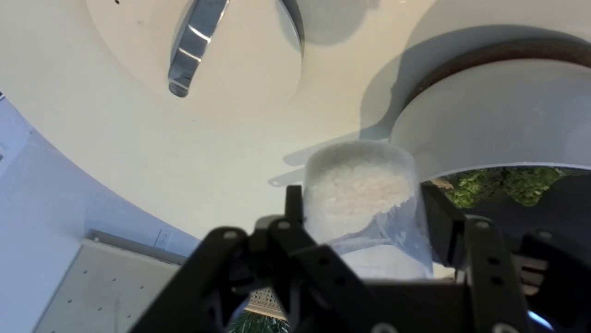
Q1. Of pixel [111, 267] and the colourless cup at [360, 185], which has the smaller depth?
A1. The colourless cup at [360, 185].

